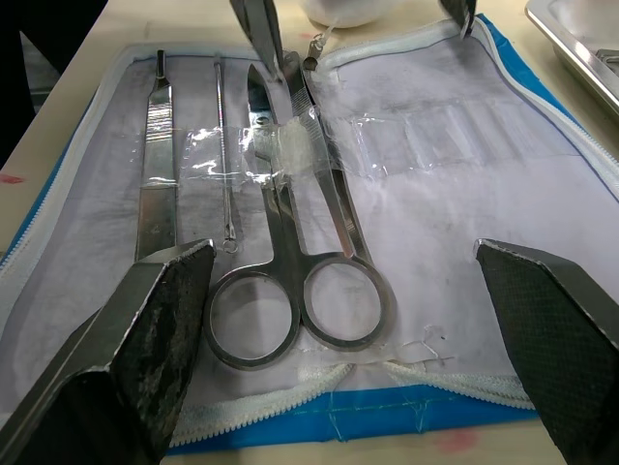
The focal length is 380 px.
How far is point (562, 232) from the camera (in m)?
0.103
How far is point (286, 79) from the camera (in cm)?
15.0
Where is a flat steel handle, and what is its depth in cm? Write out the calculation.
Location: (154, 164)
Edge pixels: (143, 154), (174, 156)
Apparent span = √((174 − 143)² + (156 − 154)²) = 31 px
Actual span ≈ 1.0 cm
Distance = focal length × actual span ÷ apparent span = 380 × 1.0 ÷ 31 = 12.3 cm
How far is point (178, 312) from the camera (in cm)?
7.4
